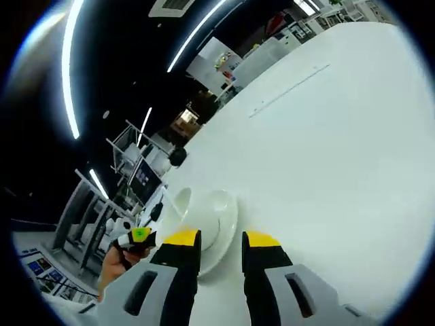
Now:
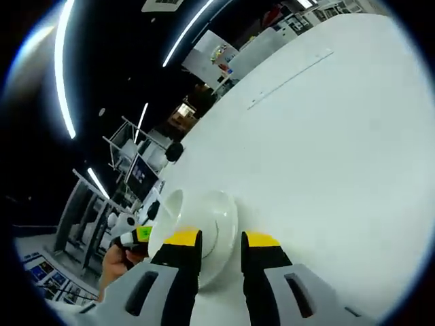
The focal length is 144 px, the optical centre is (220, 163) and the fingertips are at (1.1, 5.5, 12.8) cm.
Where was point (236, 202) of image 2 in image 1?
[238, 203]
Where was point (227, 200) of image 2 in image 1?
[229, 201]
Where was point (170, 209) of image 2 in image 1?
[178, 206]
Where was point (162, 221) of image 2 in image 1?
[170, 219]
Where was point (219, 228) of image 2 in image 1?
[220, 226]
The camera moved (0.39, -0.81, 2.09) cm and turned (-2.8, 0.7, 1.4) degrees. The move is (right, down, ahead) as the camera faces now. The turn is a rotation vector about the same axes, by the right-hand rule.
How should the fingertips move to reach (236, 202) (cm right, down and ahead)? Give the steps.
In image 1: (238, 203)
Lens distortion: small
With the camera's turn undone = (238, 203) rotated by (2.8, -0.7, -1.4) degrees = (237, 195)
Parallax in y = 195 − 202 = -7 px, too small to triangulate
Depth ≈ 19.0 cm
Right of the camera = (x − centre x) × depth / focal length = (236 − 220) × 19.0 / 144 = 2.1 cm
Down from the camera = (y − centre y) × depth / focal length = (202 − 163) × 19.0 / 144 = 5.1 cm
From the fingertips = (right, down, depth) − fingertips = (2.1, 5.1, 19.0) − (1.1, 5.5, 12.8) = (1.0, -0.4, 6.2) cm
Between the fingers? no
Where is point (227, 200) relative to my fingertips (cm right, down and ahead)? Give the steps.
In image 1: (229, 201)
Lens distortion: small
With the camera's turn undone = (229, 201) rotated by (2.8, -0.7, -1.4) degrees = (228, 193)
Parallax in y = 193 − 200 = -7 px, too small to triangulate
Depth ≈ 17.7 cm
Right of the camera ≈ 0.8 cm
Down from the camera ≈ 4.7 cm
From the fingertips = (right, down, depth) − fingertips = (0.8, 4.7, 17.7) − (1.1, 5.5, 12.8) = (-0.3, -0.8, 4.9) cm
Between the fingers? no
